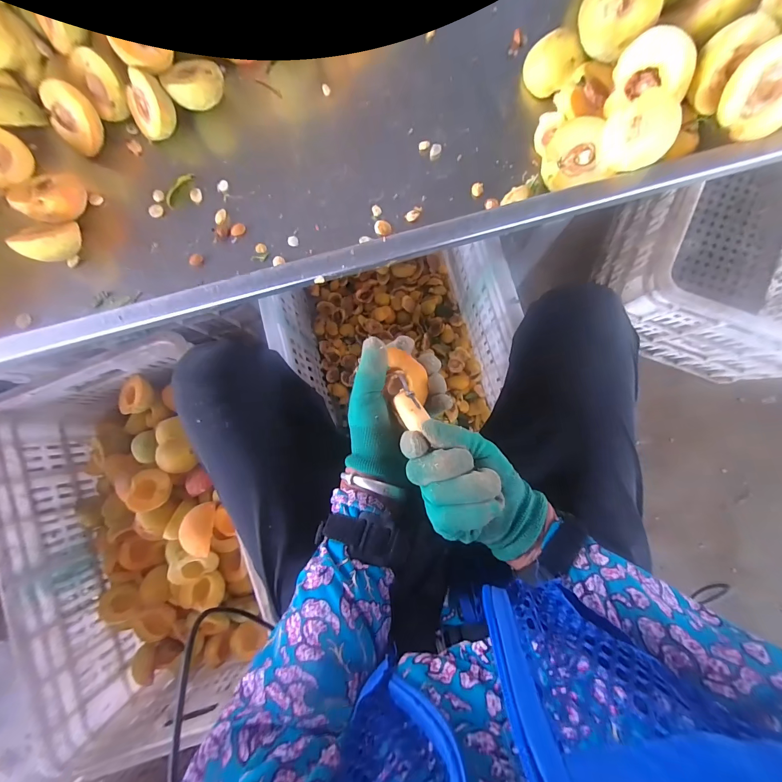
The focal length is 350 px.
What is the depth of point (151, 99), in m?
0.368
